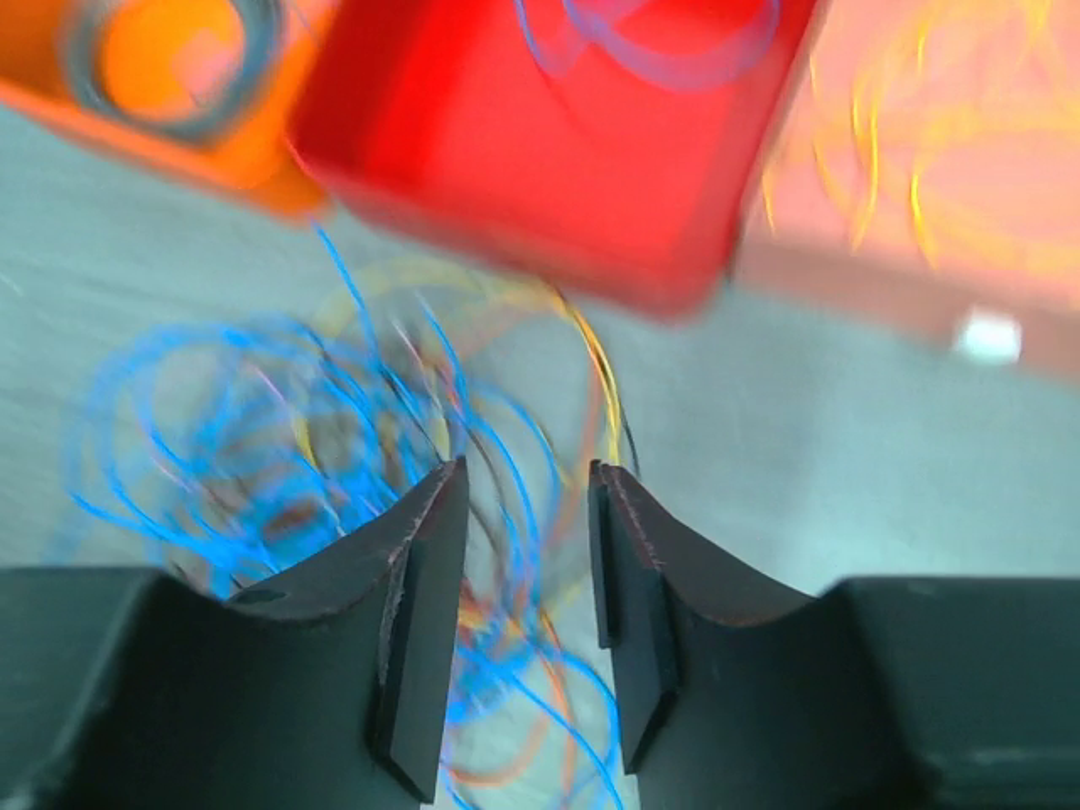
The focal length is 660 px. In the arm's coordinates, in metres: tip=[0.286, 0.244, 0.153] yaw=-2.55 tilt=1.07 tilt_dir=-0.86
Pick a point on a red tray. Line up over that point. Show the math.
Red tray: at (598, 181)
Where the gripper would land: (601, 503)
Error right in the image ≈ 0.001 m
Error up in the image ≈ 0.143 m
Image right, in the arm's axes = (cos(yaw), sin(yaw)) = (cos(-2.55), sin(-2.55)) = (-0.830, -0.558)
Image up, in the arm's axes = (-sin(yaw), cos(yaw)) = (0.558, -0.830)
Move = error right · image right + error up · image up = 0.001 · (-0.830, -0.558) + 0.143 · (0.558, -0.830) = (0.079, -0.119) m
Goal = tip + move = (0.286, 0.244) + (0.079, -0.119) = (0.365, 0.125) m
Distance to move = √(0.079² + (-0.119)²) = 0.143 m
Lined up to begin with (within 0.02 m)? 0.143 ≥ 0.02, so no
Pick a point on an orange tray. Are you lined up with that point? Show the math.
Orange tray: at (166, 49)
Where the gripper would land: (601, 503)
Error right in the image ≈ -0.228 m
Error up in the image ≈ 0.239 m
Image right, in the arm's axes = (cos(yaw), sin(yaw)) = (cos(-2.55), sin(-2.55)) = (-0.830, -0.558)
Image up, in the arm's axes = (-sin(yaw), cos(yaw)) = (0.558, -0.830)
Move = error right · image right + error up · image up = -0.228 · (-0.830, -0.558) + 0.239 · (0.558, -0.830) = (0.323, -0.071) m
Goal = tip + move = (0.286, 0.244) + (0.323, -0.071) = (0.609, 0.173) m
Distance to move = √(0.323² + (-0.071)²) = 0.331 m
Lined up (within 0.02 m)? 0.331 ≥ 0.02, so no
